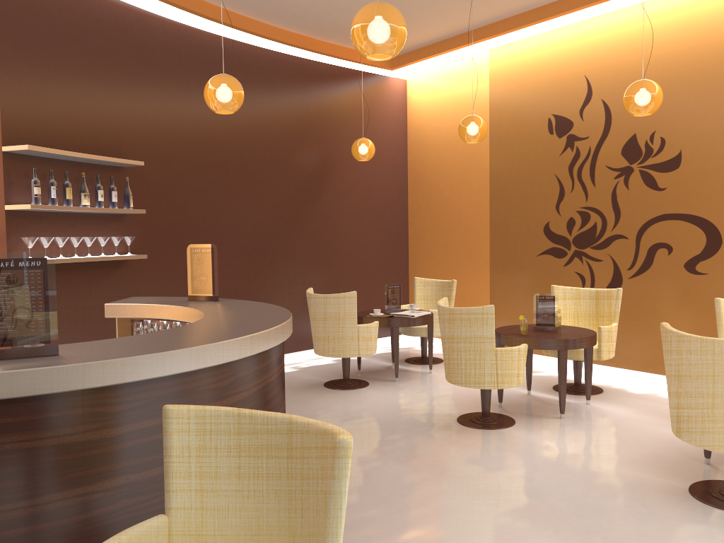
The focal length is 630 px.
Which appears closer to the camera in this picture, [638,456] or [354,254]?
[638,456]

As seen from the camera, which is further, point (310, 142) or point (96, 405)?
point (310, 142)

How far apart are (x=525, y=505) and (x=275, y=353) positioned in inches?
66.3

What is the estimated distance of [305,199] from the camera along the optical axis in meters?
7.96

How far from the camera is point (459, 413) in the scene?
5469 millimetres

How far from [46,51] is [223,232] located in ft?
8.39

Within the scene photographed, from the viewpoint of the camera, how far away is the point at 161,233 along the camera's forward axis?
6367 mm

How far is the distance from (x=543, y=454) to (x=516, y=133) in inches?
174

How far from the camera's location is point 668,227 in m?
6.25

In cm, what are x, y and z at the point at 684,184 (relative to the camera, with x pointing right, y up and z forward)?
(314, 84, 611)

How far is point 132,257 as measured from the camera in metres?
5.74

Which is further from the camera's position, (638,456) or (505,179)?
(505,179)

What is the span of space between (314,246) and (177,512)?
20.3 ft

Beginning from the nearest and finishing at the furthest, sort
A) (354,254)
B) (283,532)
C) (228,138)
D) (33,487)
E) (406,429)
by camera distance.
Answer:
1. (283,532)
2. (33,487)
3. (406,429)
4. (228,138)
5. (354,254)

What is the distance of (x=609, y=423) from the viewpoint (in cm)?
510

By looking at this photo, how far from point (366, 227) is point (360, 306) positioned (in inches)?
43.3

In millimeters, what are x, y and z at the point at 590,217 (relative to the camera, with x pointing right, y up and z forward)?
(2519, 596, 6906)

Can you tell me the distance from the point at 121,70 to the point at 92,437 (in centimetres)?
449

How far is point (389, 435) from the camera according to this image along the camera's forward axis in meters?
4.88

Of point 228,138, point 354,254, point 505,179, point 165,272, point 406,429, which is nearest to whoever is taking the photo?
point 406,429

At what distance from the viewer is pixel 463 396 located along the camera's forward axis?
601cm

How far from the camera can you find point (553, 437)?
15.7 feet

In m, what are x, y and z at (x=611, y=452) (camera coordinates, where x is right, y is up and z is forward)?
(1.77, -1.28, 4.45)
